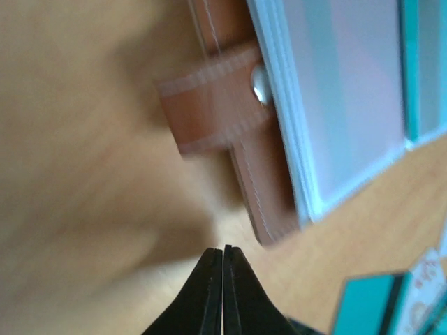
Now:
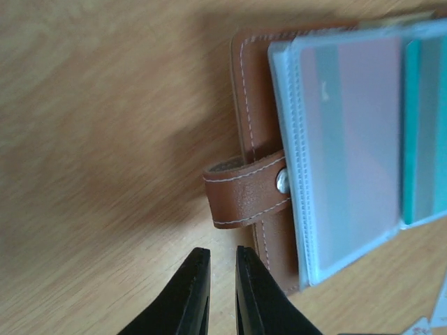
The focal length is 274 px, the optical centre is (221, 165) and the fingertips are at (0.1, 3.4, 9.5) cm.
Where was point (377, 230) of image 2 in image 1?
[380, 150]
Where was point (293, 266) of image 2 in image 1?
[288, 201]
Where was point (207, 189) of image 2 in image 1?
[164, 106]
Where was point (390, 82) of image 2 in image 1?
out of view
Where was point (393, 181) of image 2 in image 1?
[395, 84]
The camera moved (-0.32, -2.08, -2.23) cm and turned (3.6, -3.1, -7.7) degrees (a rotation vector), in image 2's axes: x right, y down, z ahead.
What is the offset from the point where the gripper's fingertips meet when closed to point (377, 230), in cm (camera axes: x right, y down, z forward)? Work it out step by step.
Same point in image 1: (380, 150)
Lens distortion: small
Without the rotation = (380, 150) rotated by (-3.6, 3.1, 7.7) degrees = (400, 190)
Shift in y = 190 - 230 = -40 px
Pixels from centre = 190 - 165 = 25 px
Depth = (focal length × move down - pixels from centre × move ahead) / shift = (274 × (-2.08) - 25 × (-2.23)) / (-40) = (-569.92 - (-55.75)) / (-40) = -514.17 / (-40) = 12.9 cm
Right of the camera = (x - centre x) × depth / focal length = (377 - 221) × 12.9 / 274 = 7.3 cm
Down from the camera = (y - centre y) × depth / focal length = (230 - 165) × 12.9 / 274 = 3.1 cm
Offset = (right, down, depth) - fingertips = (7.3, 3.1, 12.9) - (0.1, 3.4, 9.5) = (7.2, -0.3, 3.4) cm
Between the fingers? no
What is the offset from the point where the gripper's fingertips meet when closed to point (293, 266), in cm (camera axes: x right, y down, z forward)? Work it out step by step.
Same point in image 1: (288, 201)
Lens distortion: small
Without the rotation = (288, 201) rotated by (-3.6, 3.1, 7.7) degrees = (298, 229)
Shift in y = 229 - 266 = -37 px
Pixels from centre = 229 - 165 = 64 px
Depth = (focal length × move down - pixels from centre × move ahead) / shift = (274 × (-2.08) - 64 × (-2.23)) / (-37) = (-569.92 - (-142.72)) / (-37) = -427.2 / (-37) = 11.5 cm
Right of the camera = (x - centre x) × depth / focal length = (293 - 221) × 11.5 / 274 = 3.0 cm
Down from the camera = (y - centre y) × depth / focal length = (266 - 165) × 11.5 / 274 = 4.2 cm
Offset = (right, down, depth) - fingertips = (3.0, 4.2, 11.5) - (0.1, 3.4, 9.5) = (2.9, 0.8, 2.0) cm
Between the fingers? maybe
